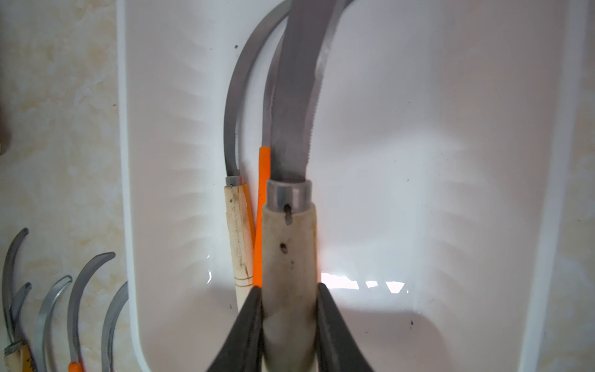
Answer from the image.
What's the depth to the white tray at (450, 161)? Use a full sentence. The white tray at (450, 161) has a depth from the camera of 5.9 inches.
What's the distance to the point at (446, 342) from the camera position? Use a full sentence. By my estimate, the point at (446, 342) is 6.2 inches from the camera.
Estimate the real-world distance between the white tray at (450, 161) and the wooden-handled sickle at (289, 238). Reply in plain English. Straight-line distance, the white tray at (450, 161) to the wooden-handled sickle at (289, 238): 5.6 inches.
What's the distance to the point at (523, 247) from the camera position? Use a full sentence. The point at (523, 247) lies at roughly 4.1 inches from the camera.
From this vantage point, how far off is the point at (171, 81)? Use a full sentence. In this image, the depth of the point at (171, 81) is roughly 6.8 inches.
